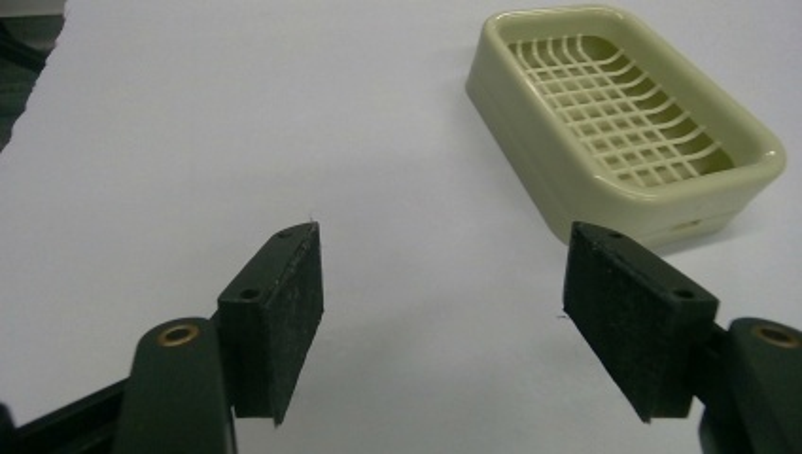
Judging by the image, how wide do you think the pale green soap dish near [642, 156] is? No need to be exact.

13 cm

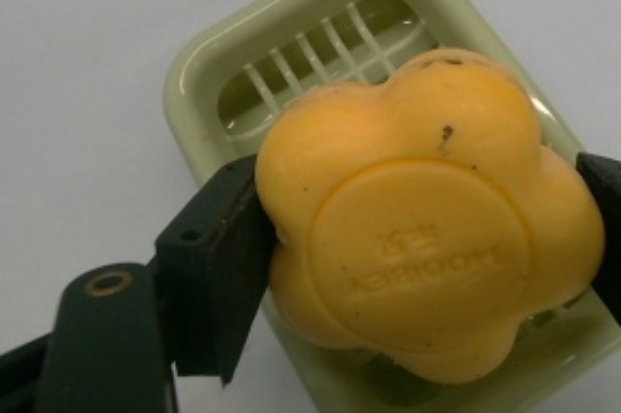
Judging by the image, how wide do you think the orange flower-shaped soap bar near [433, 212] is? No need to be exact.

5 cm

